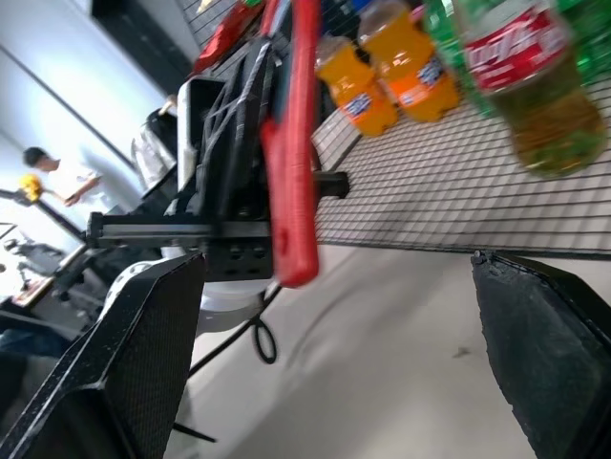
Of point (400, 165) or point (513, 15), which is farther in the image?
point (400, 165)

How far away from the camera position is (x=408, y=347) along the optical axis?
233 mm

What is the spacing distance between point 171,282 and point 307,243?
0.110 feet

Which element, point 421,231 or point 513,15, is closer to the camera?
point 513,15

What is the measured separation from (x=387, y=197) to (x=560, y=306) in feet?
1.045

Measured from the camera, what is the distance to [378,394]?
0.223 metres

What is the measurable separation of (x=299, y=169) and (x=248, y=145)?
38 mm

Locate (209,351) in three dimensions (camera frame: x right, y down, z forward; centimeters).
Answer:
(-9.6, 12.8, 39.8)

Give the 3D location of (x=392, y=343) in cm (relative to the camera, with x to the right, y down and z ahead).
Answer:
(6.0, 7.4, 24.3)

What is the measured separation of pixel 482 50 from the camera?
0.215 meters

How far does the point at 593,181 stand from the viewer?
0.750ft

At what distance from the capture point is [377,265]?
0.313 metres

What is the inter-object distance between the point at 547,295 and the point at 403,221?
26.6 centimetres

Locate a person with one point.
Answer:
(49, 169)

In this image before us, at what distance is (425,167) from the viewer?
1.215 ft

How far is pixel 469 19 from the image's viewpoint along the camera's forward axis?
0.695 ft

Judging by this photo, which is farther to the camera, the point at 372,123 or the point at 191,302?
the point at 372,123

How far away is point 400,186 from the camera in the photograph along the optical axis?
1.237 feet
